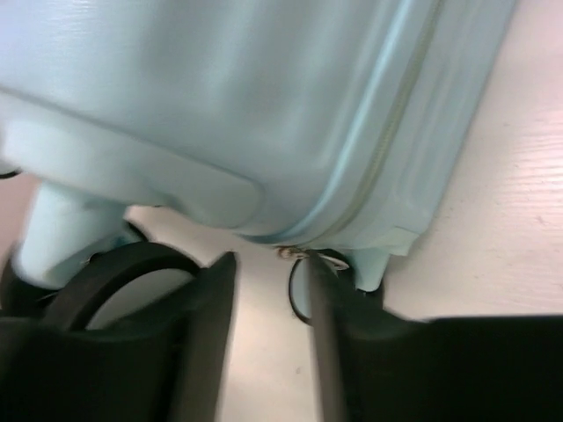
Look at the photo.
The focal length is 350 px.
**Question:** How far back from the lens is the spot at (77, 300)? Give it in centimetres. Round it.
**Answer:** 12 centimetres

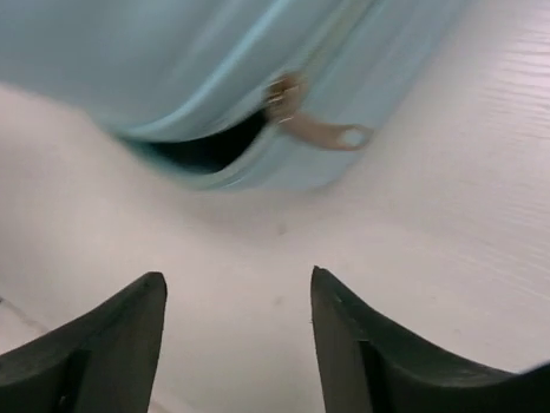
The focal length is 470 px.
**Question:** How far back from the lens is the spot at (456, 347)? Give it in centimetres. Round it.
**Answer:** 25 centimetres

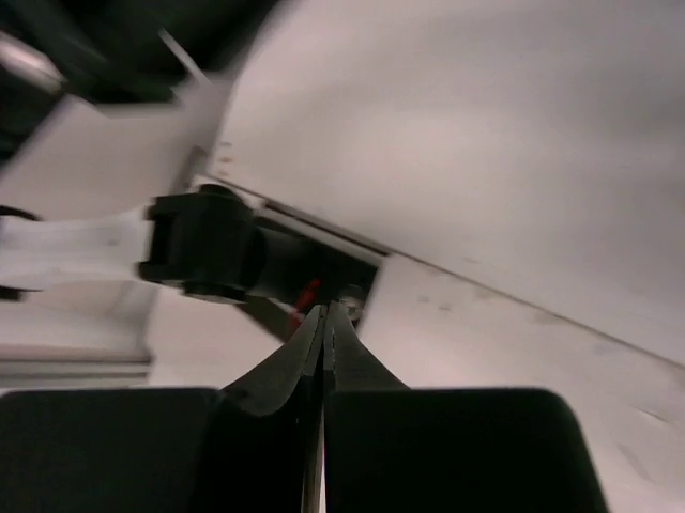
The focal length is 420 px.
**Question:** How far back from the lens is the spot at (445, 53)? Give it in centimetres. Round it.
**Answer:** 33 centimetres

